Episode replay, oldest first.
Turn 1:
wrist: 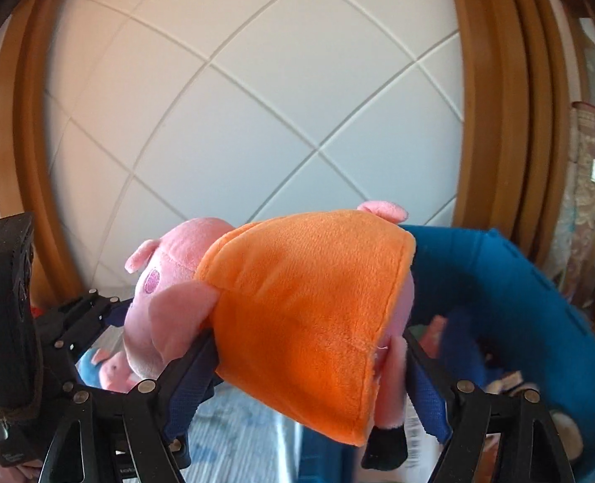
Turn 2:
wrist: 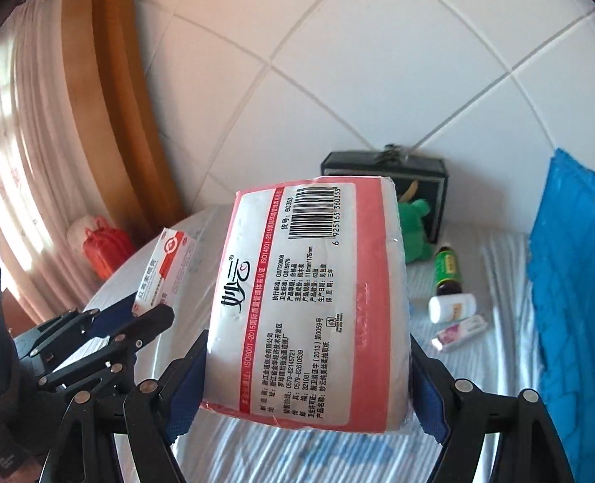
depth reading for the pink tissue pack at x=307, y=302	92mm
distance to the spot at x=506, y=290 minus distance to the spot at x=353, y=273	294mm
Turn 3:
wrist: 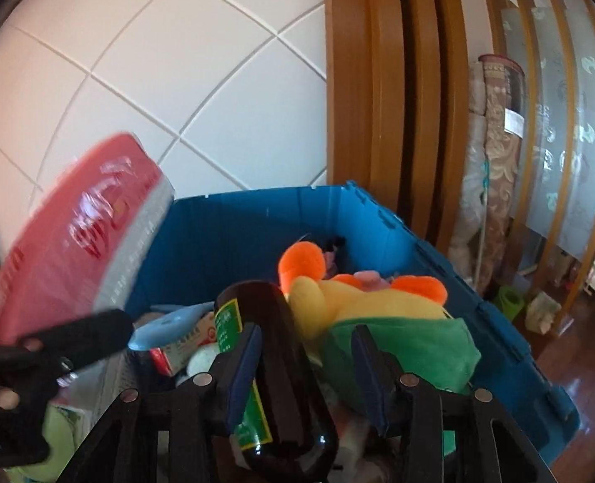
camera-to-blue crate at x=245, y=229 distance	553mm
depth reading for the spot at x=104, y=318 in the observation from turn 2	141mm
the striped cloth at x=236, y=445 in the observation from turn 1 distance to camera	362mm
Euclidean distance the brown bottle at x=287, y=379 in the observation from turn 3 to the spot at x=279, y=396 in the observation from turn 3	10mm
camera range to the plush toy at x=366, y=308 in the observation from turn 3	141mm
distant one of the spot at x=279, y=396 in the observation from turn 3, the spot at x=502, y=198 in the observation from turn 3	the spot at x=502, y=198 in the observation from turn 3
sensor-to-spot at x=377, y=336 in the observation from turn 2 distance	82mm
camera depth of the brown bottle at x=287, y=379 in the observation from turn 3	103mm
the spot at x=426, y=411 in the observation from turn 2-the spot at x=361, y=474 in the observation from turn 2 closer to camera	the spot at x=426, y=411 in the observation from turn 2
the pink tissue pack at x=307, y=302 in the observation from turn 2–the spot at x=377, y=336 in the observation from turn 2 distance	28mm
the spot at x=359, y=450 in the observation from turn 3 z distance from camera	107mm
